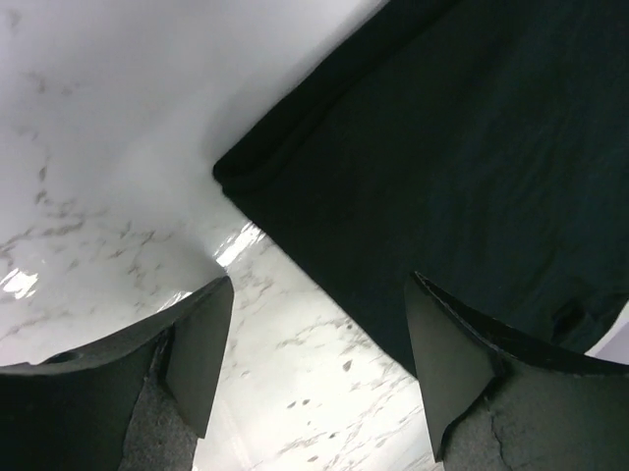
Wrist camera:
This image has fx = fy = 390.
- greater camera distance (point column 157, row 111, point column 429, row 103): point column 429, row 103
- measured depth of point column 101, row 262: 11.9 centimeters
- viewer distance to point column 447, row 394: 10.0 centimeters
- nearer to lens (point column 155, row 436 / point column 494, row 177): point column 155, row 436
